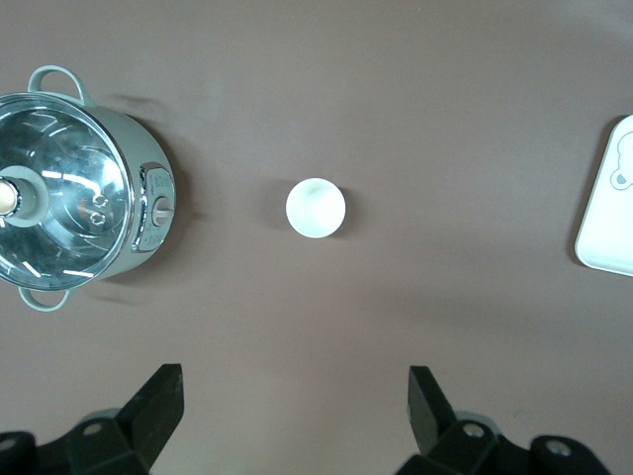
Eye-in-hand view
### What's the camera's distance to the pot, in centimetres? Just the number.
48.6

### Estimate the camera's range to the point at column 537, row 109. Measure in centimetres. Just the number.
53.8

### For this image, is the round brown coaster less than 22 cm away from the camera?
Can't see any round brown coaster.

